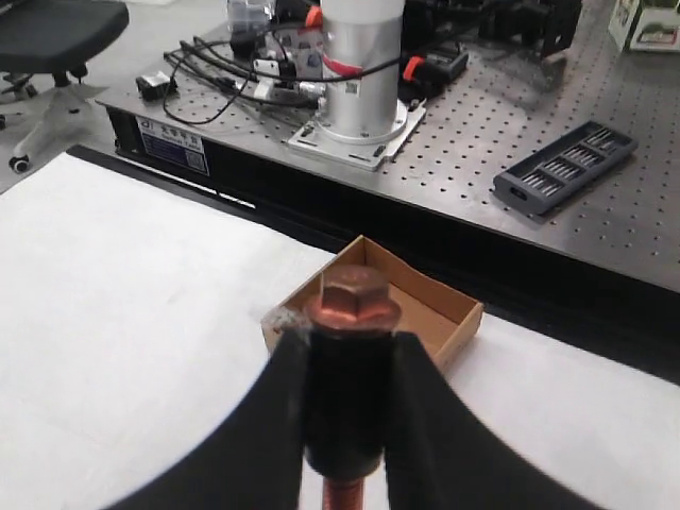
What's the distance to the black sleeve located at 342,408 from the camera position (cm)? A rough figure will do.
11 cm
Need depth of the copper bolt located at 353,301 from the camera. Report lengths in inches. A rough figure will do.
4 in
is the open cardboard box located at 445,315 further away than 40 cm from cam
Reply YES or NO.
YES
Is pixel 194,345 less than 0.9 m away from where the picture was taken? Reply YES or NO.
YES
